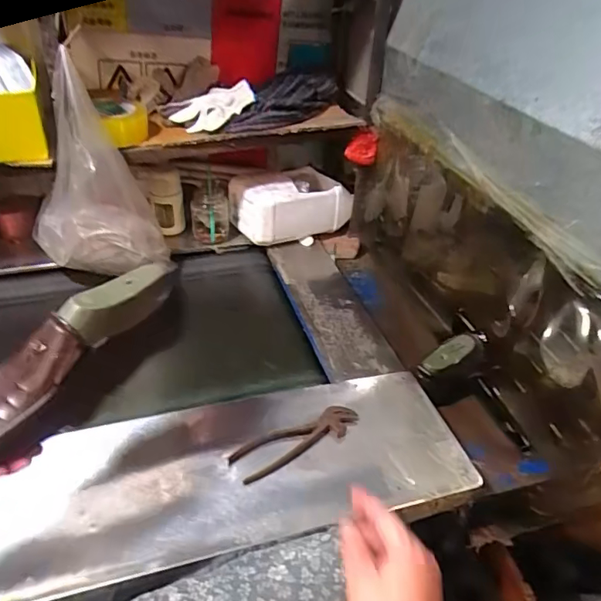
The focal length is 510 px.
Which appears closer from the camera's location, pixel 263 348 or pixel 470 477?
pixel 470 477

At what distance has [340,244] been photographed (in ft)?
4.034

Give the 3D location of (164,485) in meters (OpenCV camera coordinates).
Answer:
(-0.178, 0.242, 0.664)

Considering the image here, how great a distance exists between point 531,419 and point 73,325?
0.802 metres

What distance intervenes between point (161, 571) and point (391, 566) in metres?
0.318

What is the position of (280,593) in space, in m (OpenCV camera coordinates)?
(-0.021, 0.306, 0.534)

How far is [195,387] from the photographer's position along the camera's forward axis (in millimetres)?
819

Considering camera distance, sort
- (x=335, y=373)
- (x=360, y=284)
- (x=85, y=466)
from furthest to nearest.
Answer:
(x=360, y=284), (x=335, y=373), (x=85, y=466)

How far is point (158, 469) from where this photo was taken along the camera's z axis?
674 millimetres

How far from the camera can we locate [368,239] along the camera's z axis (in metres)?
1.260

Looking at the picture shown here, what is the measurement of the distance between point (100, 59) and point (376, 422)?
88.8 centimetres

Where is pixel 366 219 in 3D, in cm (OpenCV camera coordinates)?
(15.8, -19.6, 121.5)

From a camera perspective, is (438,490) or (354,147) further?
(354,147)

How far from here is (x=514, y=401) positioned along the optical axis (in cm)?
95.1

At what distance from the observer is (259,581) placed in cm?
54.3

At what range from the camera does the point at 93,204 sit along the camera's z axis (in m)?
0.897

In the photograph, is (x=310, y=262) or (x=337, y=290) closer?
(x=337, y=290)

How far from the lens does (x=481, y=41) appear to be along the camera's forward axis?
0.678 m

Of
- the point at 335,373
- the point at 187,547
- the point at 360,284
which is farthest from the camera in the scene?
the point at 360,284

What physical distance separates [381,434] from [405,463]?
0.056 meters

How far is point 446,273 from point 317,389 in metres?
0.499

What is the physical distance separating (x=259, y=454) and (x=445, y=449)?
0.886 feet

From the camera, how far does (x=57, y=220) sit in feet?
3.094
